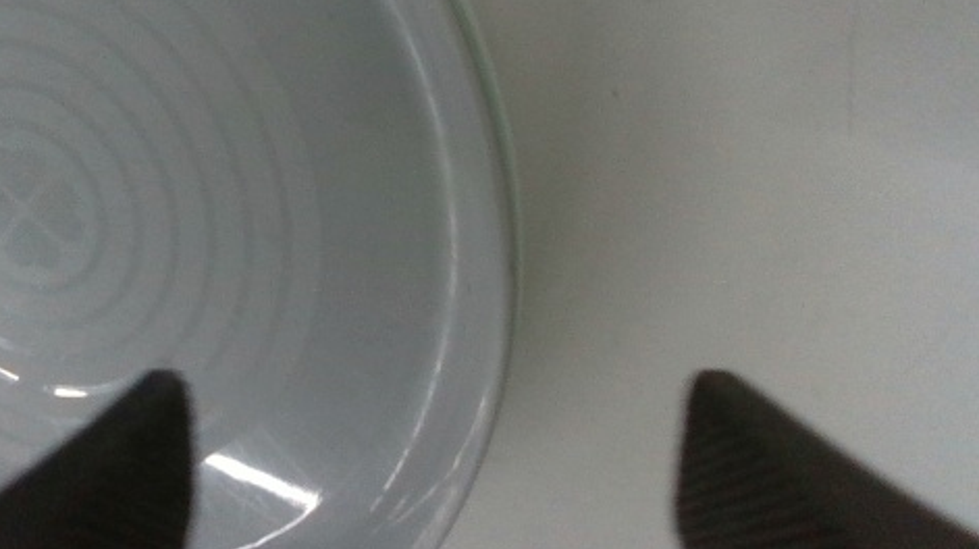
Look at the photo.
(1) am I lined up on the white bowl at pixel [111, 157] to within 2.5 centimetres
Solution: No.
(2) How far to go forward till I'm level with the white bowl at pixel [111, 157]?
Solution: 6.3 centimetres.
